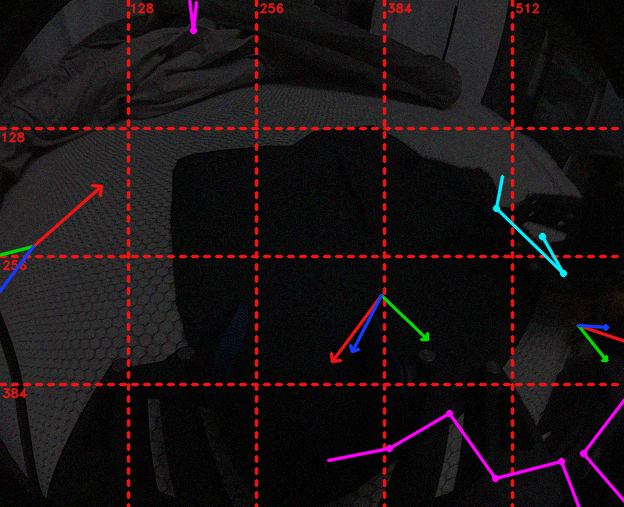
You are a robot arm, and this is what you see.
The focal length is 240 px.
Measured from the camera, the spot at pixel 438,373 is 6.7 cm away.
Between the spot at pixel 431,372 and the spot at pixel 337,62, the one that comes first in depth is the spot at pixel 431,372.
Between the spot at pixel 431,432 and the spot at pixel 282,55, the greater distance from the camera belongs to the spot at pixel 282,55.
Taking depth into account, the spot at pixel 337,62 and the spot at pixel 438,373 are 63.7 cm apart.
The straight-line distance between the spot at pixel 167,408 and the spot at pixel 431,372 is 8.6 cm.
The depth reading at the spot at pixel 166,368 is 6.8 cm.
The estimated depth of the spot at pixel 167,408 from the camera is 5.0 cm.
